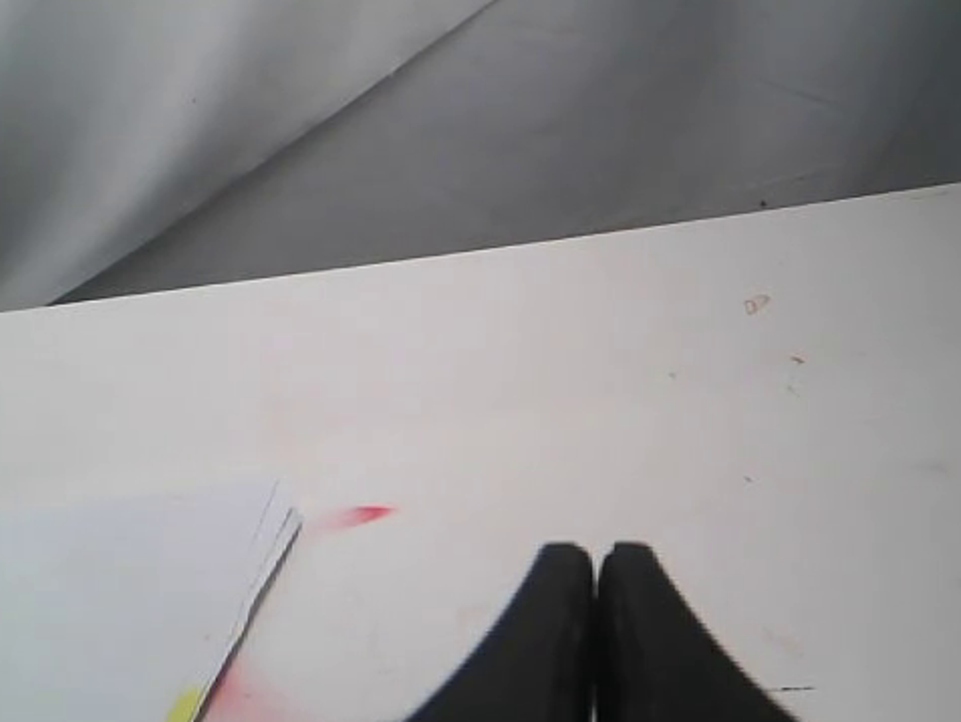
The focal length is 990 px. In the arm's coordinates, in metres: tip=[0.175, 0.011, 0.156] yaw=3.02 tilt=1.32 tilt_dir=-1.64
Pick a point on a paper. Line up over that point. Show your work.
Paper: at (77, 630)
Where the gripper would land: below the image
Error right in the image ≈ -0.242 m
Error up in the image ≈ 0.204 m
Image right, in the arm's axes = (cos(yaw), sin(yaw)) = (cos(3.02), sin(3.02)) = (-0.993, 0.121)
Image up, in the arm's axes = (-sin(yaw), cos(yaw)) = (-0.121, -0.993)
Move = error right * image right + error up * image up = -0.242 * (-0.993, 0.121) + 0.204 * (-0.121, -0.993) = (0.216, -0.232) m
New position = tip + move = (0.175, 0.011) + (0.216, -0.232) = (0.391, -0.221) m
Length of the move = sqrt(0.216^2 + (-0.232)^2) = 0.317 m
Lined up to begin with (within 0.02 m)? 0.317 >= 0.02, so no
